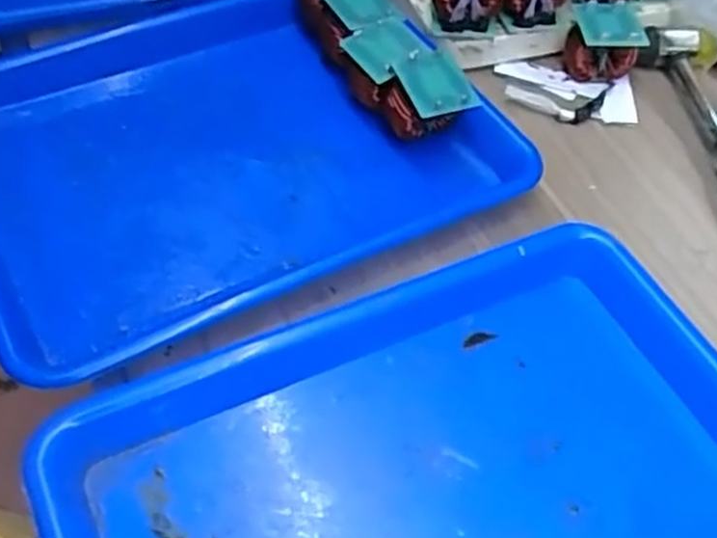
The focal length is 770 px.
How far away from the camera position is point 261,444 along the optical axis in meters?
0.383

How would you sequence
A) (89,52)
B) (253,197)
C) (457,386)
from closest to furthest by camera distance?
(457,386) < (253,197) < (89,52)

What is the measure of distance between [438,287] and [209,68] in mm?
249

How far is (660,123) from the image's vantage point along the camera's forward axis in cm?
56.8

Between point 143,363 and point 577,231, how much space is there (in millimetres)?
257

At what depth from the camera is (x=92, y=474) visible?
0.361 metres

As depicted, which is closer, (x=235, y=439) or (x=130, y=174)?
(x=235, y=439)

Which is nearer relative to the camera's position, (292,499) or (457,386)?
(292,499)

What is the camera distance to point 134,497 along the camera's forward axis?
1.182 ft

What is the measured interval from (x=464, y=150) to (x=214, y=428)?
249 millimetres

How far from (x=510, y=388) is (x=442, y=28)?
278 mm

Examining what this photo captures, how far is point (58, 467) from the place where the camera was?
0.353m

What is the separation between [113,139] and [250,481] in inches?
10.12

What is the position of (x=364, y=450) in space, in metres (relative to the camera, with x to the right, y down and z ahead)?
(0.003, 0.091, 0.387)

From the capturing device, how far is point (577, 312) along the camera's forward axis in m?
0.447

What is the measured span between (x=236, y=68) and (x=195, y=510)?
12.77 inches

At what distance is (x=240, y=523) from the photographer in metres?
0.358

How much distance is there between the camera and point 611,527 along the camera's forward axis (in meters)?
0.375

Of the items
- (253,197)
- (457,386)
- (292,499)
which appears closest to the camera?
(292,499)

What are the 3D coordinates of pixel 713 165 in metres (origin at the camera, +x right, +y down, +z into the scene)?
(0.250, -0.073, 0.547)

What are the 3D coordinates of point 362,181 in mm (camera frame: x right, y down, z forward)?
(3, -56, 500)

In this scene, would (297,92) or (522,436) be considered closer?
(522,436)

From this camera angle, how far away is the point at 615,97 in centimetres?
57.0
